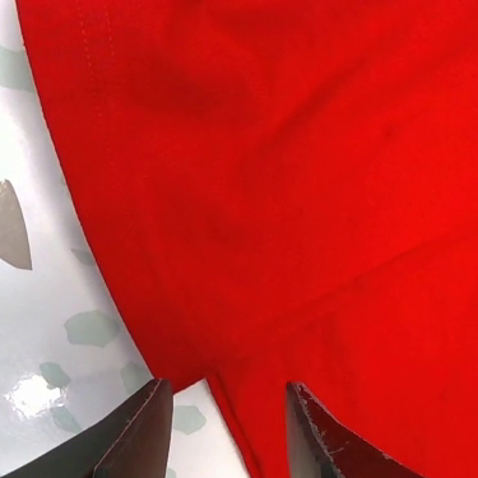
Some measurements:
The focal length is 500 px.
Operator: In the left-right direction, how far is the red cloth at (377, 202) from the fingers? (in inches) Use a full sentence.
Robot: The sideways correction needed to align the end effector with the red cloth at (377, 202) is 2.2 inches right.
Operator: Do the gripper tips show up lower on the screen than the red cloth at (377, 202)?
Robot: Yes.
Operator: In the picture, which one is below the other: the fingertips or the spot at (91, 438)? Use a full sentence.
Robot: In the picture, the spot at (91, 438) is below the fingertips.
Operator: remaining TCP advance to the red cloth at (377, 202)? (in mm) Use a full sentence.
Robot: The red cloth at (377, 202) lies ahead of the gripper tips, along the gripper axis, by 75 millimetres.
